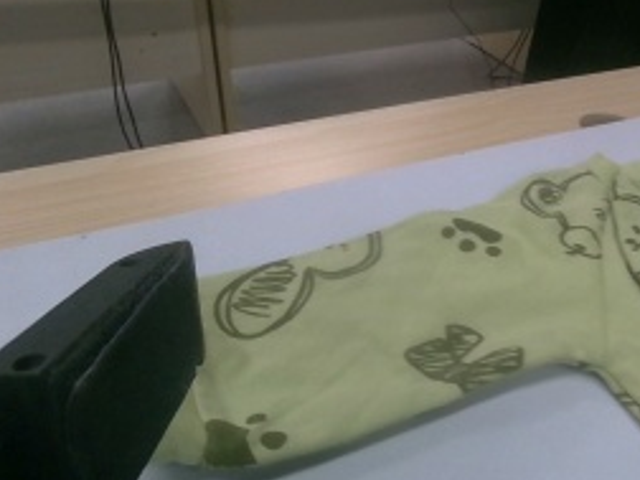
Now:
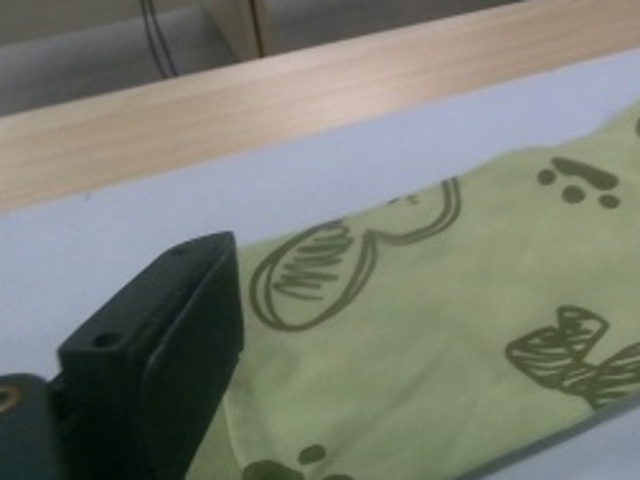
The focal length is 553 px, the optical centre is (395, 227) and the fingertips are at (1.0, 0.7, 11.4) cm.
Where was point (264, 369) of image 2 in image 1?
[222, 363]
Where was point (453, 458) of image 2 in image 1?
[359, 422]
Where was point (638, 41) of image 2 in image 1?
[540, 132]
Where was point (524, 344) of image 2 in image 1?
[419, 349]
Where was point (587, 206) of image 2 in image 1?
[477, 254]
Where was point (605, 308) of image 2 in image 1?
[482, 326]
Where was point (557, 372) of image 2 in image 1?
[442, 369]
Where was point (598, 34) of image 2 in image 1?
[508, 124]
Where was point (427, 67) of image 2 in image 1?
[367, 146]
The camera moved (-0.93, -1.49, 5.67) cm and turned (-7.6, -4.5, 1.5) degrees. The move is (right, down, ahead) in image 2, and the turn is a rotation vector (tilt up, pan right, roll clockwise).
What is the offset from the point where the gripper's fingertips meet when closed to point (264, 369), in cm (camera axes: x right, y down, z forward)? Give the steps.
In image 1: (222, 363)
Lens distortion: small
Without the rotation = (222, 363) rotated by (7.6, 4.5, -1.5) degrees = (275, 289)
Shift in y = 289 - 369 = -80 px
Pixels from centre = 289 - 227 = 62 px
Depth = (focal length × move down - pixels from centre × move ahead) / shift = (553 × (-1.49) - 62 × 5.67) / (-80) = (-823.97 - 351.54) / (-80) = -1175.51 / (-80) = 14.7 cm
Right of the camera = (x - centre x) × depth / focal length = (264 - 395) × 14.7 / 553 = -3.5 cm
Down from the camera = (y - centre y) × depth / focal length = (369 - 227) × 14.7 / 553 = 3.8 cm
From the fingertips = (right, down, depth) - fingertips = (-3.5, 3.8, 14.7) - (1.0, 0.7, 11.4) = (-4.5, 3.1, 3.3) cm
Between the fingers? no
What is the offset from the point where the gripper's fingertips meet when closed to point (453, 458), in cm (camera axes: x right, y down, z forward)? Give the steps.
In image 1: (359, 422)
Lens distortion: small
Without the rotation = (359, 422) rotated by (7.6, 4.5, -1.5) degrees = (407, 343)
Shift in y = 343 - 458 = -115 px
Pixels from centre = 343 - 227 = 116 px
Depth = (focal length × move down - pixels from centre × move ahead) / shift = (553 × (-1.49) - 116 × 5.67) / (-115) = (-823.97 - 657.72) / (-115) = -1481.69 / (-115) = 12.9 cm
Right of the camera = (x - centre x) × depth / focal length = (453 - 395) × 12.9 / 553 = 1.4 cm
Down from the camera = (y - centre y) × depth / focal length = (458 - 227) × 12.9 / 553 = 5.4 cm
From the fingertips = (right, down, depth) - fingertips = (1.4, 5.4, 12.9) - (1.0, 0.7, 11.4) = (0.4, 4.7, 1.5) cm
Between the fingers? no
